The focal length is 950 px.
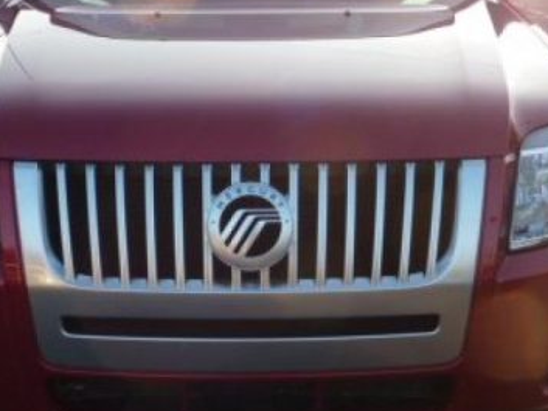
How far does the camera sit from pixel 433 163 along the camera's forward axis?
2039 millimetres

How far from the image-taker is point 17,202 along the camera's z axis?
2.05 meters

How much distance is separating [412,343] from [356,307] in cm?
15

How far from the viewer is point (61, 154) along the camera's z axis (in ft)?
6.64

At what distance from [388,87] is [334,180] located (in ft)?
0.99

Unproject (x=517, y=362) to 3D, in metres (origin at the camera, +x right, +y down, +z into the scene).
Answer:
(0.54, 0.34, 2.12)

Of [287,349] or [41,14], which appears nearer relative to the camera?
[287,349]

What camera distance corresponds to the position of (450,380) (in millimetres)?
2096

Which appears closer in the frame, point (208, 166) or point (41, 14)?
point (208, 166)

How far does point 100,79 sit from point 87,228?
0.40 m

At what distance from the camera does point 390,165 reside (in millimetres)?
2027

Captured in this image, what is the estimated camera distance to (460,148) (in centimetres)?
204

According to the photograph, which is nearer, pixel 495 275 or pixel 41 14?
pixel 495 275

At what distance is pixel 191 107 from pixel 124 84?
0.22 metres

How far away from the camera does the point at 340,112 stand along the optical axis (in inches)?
81.4

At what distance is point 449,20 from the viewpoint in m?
2.78

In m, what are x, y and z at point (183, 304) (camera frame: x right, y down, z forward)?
(-0.19, 0.21, 2.01)

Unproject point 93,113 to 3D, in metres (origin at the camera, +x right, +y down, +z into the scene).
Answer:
(-0.39, -0.20, 2.07)

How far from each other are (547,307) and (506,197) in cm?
26

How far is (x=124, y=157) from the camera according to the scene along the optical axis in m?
2.00

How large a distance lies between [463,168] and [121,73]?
2.74 ft
